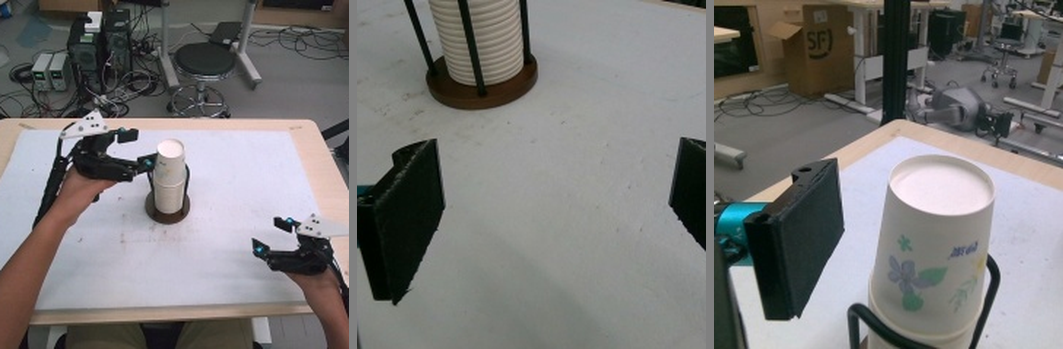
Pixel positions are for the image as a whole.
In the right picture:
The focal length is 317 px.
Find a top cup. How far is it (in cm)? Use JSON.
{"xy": [938, 234], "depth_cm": 13.9}
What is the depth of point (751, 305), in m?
0.30
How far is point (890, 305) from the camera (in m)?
0.17
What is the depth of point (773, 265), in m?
0.07
